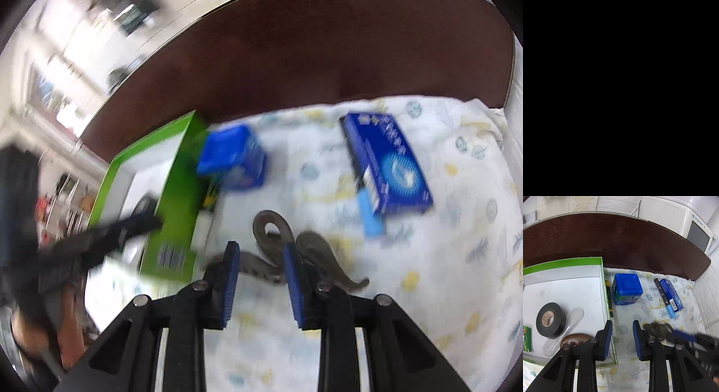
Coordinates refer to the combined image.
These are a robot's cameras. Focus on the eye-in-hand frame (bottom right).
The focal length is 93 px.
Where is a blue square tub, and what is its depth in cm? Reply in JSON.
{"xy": [628, 288], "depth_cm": 18.3}
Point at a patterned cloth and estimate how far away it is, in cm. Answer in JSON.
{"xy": [631, 316], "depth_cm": 21.6}
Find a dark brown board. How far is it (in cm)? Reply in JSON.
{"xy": [609, 238], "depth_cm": 15.9}
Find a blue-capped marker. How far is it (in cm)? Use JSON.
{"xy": [663, 295], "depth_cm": 26.0}
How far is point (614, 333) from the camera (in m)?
0.18
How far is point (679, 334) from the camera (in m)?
0.14
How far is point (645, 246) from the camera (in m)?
0.19
